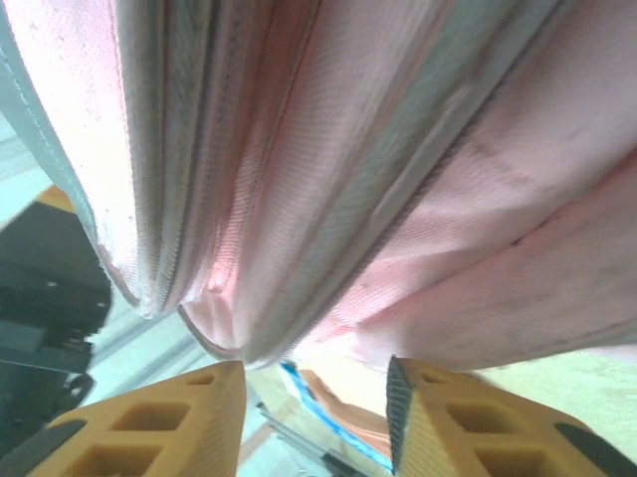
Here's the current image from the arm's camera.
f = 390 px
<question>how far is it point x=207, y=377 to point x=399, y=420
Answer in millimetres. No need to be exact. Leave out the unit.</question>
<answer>41</answer>
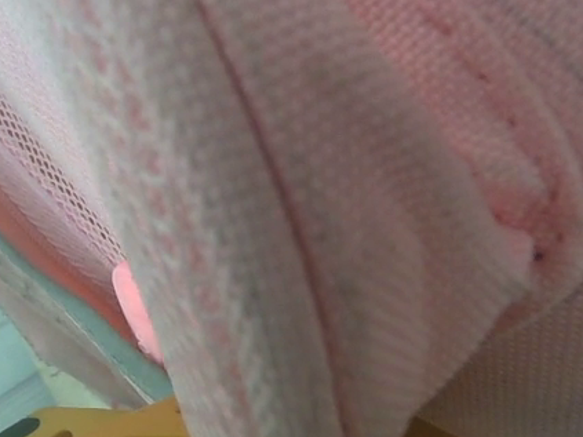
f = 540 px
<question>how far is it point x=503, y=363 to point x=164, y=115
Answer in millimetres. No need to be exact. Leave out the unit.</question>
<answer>53</answer>
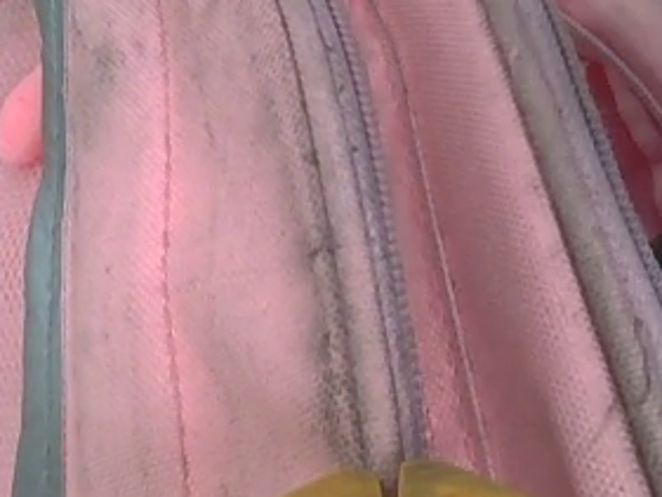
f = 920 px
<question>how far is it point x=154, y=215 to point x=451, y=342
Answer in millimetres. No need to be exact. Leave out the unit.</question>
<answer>47</answer>
